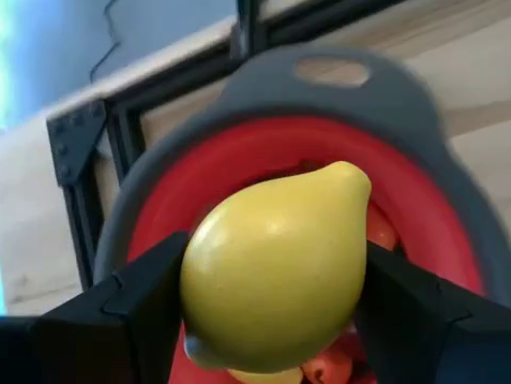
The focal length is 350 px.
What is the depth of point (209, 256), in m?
0.08
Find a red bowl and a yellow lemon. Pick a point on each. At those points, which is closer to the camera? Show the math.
Red bowl: at (316, 121), depth ≈ 17.0 cm
Yellow lemon: at (273, 267), depth ≈ 7.4 cm
Compare the depths: 7.4 < 17.0
Closer: yellow lemon
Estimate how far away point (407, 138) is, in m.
0.15
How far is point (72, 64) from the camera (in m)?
1.54
